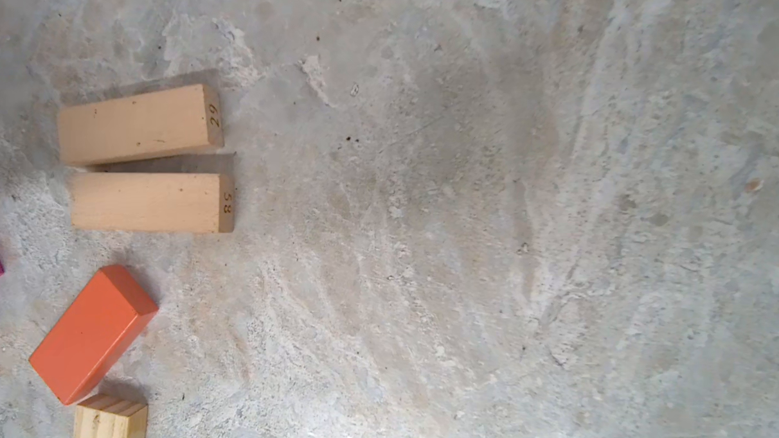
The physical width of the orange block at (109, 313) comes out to 32 millimetres.
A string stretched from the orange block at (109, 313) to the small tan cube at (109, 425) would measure 50 millimetres.
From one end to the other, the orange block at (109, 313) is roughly 63 millimetres.
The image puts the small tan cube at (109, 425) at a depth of 204 millimetres.
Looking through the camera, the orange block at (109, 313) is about 200 millimetres away.
